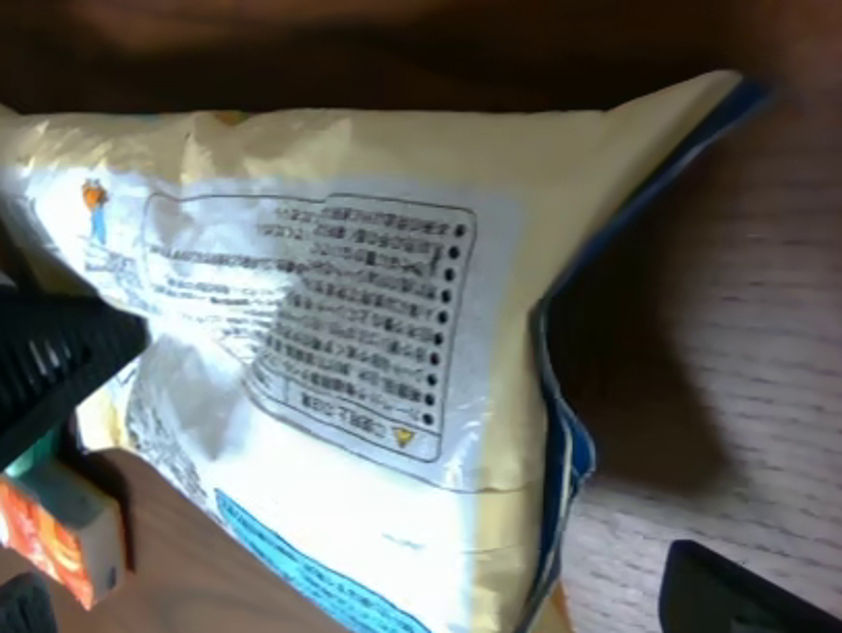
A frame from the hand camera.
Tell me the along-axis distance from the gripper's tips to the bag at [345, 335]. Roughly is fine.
1 inch.
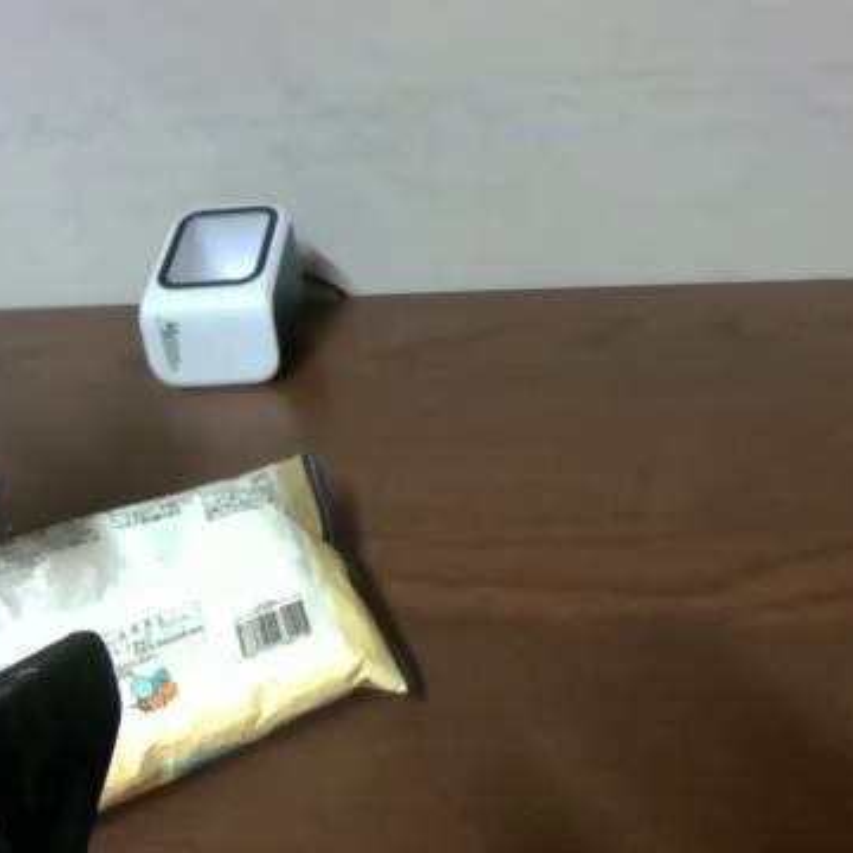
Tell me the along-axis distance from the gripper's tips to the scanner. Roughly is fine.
15 inches.
